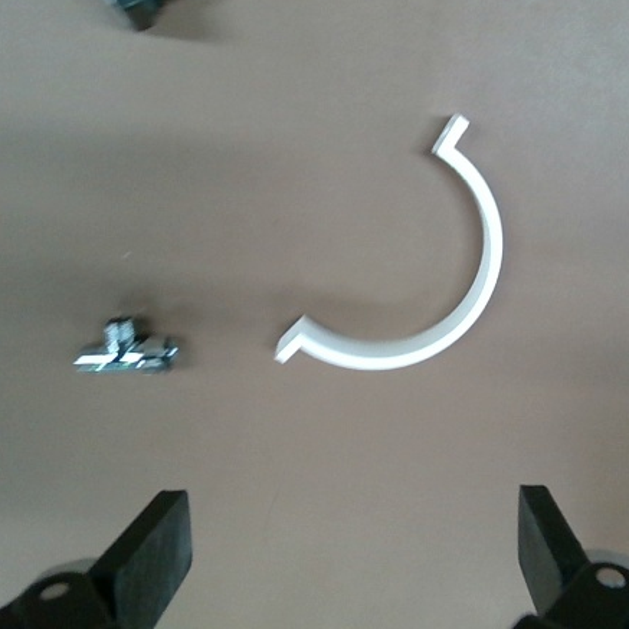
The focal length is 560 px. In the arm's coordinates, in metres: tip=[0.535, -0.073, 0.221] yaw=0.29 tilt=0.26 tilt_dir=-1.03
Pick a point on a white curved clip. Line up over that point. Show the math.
White curved clip: pixel (337, 349)
Spot straight below the gripper: (352, 270)
Gap right in the image ≈ -0.013 m
Gap up in the image ≈ -0.049 m
Image right, in the arm's axes = (cos(yaw), sin(yaw)) = (cos(0.29), sin(0.29)) = (0.958, 0.286)
Image up, in the arm's axes = (-sin(yaw), cos(yaw)) = (-0.286, 0.958)
Move = gap right × image right + gap up × image up = -0.013 × (0.958, 0.286) + (-0.049) × (-0.286, 0.958) = (0.002, -0.051) m
Goal = tip + move = (0.535, -0.073) + (0.002, -0.051) = (0.537, -0.124) m
Distance to move = √(0.002² + (-0.051)²) = 0.051 m
Lined up before the move (within 0.02 m)? 0.051 ≥ 0.02, so no
